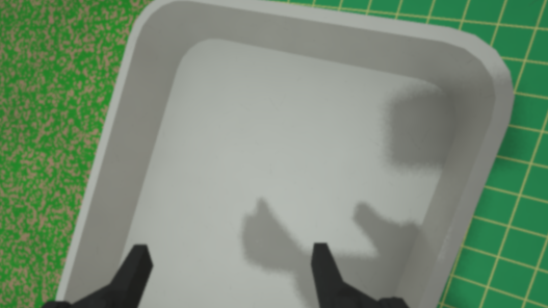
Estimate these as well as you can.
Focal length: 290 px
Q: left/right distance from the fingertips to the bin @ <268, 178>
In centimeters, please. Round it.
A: right by 2 centimeters
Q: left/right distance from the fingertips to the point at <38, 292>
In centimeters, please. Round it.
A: left by 23 centimeters
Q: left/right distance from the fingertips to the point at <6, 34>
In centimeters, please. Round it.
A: left by 28 centimeters
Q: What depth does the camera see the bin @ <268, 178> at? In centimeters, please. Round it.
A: about 24 centimeters
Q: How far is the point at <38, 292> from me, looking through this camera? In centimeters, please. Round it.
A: about 32 centimeters
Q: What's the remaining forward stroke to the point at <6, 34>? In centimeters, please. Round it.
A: about 30 centimeters
